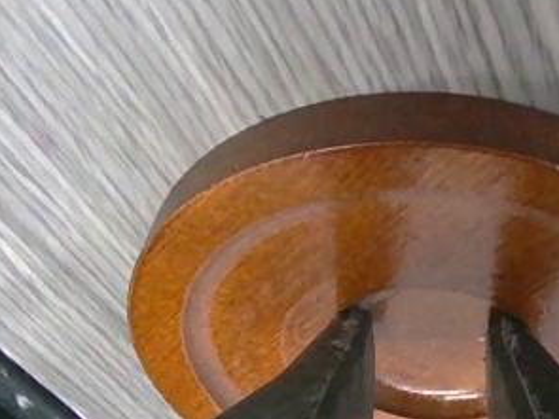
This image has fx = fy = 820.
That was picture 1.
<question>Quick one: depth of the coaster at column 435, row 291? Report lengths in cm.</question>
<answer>Its depth is about 13 centimeters.</answer>
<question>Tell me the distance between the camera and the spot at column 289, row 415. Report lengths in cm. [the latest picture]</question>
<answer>Maybe 10 centimeters.</answer>
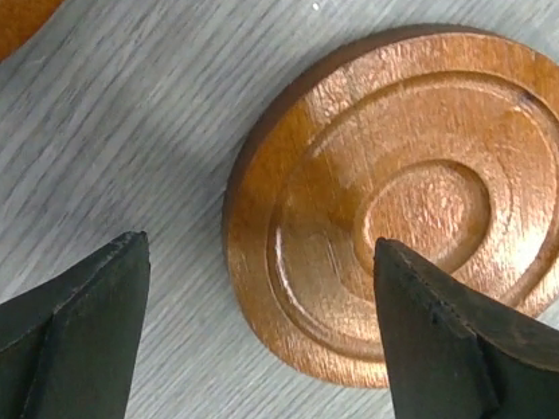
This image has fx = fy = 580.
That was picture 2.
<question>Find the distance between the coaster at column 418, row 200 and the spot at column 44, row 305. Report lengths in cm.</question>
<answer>~10 centimeters</answer>
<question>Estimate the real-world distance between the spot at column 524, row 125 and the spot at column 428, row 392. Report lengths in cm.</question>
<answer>Approximately 8 centimeters.</answer>
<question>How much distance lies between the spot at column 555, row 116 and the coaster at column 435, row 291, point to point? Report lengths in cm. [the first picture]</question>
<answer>About 4 centimeters.</answer>
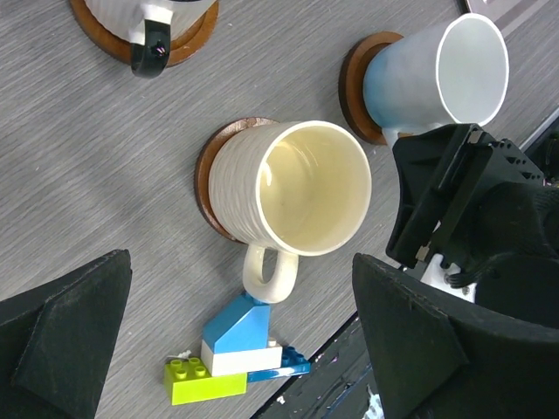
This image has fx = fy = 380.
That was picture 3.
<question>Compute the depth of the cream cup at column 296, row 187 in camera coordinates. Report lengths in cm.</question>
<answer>It's 33 centimeters away.</answer>
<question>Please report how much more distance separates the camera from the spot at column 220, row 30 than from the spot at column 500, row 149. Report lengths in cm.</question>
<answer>I'd say 7 centimeters.</answer>
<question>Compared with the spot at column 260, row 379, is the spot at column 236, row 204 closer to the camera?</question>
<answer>Yes</answer>
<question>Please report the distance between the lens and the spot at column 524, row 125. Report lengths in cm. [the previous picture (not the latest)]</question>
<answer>Somewhere near 15 centimeters.</answer>
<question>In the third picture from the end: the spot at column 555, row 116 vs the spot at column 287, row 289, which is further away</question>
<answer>The spot at column 287, row 289 is the farther one.</answer>
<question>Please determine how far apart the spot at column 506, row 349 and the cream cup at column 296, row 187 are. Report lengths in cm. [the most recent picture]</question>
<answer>They're about 27 centimeters apart.</answer>
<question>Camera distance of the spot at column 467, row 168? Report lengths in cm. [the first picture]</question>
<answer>Looks like 11 centimeters.</answer>
